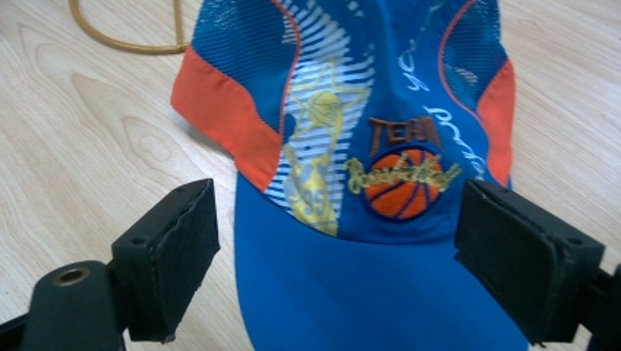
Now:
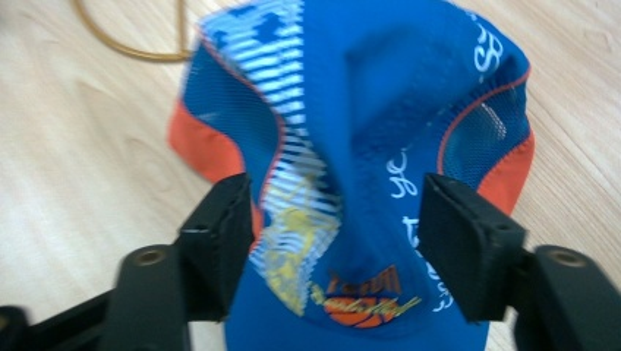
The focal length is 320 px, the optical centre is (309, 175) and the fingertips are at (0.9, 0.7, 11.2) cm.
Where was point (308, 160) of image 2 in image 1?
[330, 47]
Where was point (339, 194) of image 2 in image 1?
[368, 56]
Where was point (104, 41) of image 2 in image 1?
[102, 41]
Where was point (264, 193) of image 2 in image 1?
[287, 95]
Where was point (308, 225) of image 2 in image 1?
[336, 108]
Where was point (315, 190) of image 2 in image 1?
[341, 66]
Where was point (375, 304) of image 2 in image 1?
[421, 163]
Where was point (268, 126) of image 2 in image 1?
[283, 46]
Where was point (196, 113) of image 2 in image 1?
[206, 55]
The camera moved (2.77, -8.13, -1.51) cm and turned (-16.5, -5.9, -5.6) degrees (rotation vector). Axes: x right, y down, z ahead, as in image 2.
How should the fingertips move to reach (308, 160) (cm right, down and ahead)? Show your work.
Same point in image 1: (330, 47)
Lens distortion: small
Corrected for the turn = (330, 47) rotated by (16.5, 5.9, 5.6) degrees = (391, -76)
Disparity in y = -76 - 160 = -236 px
Pixels from centre = -76 - 175 = -251 px
Depth = (focal length * move down - pixels from centre * move ahead) / disparity = (320 * (-8.13) - (-251) * (-1.51)) / (-236) = (-2601.6 - 379.01) / (-236) = -2980.61 / (-236) = 12.6 cm
Right of the camera = (x - centre x) * depth / focal length = (308 - 309) * 12.6 / 320 = 0.0 cm
Down from the camera = (y - centre y) * depth / focal length = (160 - 175) * 12.6 / 320 = -0.6 cm
Offset = (right, down, depth) - fingertips = (0.0, -0.6, 12.6) - (0.9, 0.7, 11.2) = (-0.9, -1.3, 1.4) cm
Between the fingers? no
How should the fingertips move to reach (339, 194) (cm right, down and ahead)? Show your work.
Same point in image 1: (368, 56)
Lens distortion: small
Corrected for the turn = (368, 56) rotated by (16.5, 5.9, 5.6) degrees = (435, -61)
Disparity in y = -61 - 194 = -255 px
Pixels from centre = -61 - 175 = -236 px
Depth = (focal length * move down - pixels from centre * move ahead) / disparity = (320 * (-8.13) - (-236) * (-1.51)) / (-255) = (-2601.6 - 356.36) / (-255) = -2957.96 / (-255) = 11.6 cm
Right of the camera = (x - centre x) * depth / focal length = (339 - 309) * 11.6 / 320 = 1.1 cm
Down from the camera = (y - centre y) * depth / focal length = (194 - 175) * 11.6 / 320 = 0.7 cm
Offset = (right, down, depth) - fingertips = (1.1, 0.7, 11.6) - (0.9, 0.7, 11.2) = (0.2, 0.0, 0.4) cm
Between the fingers? yes
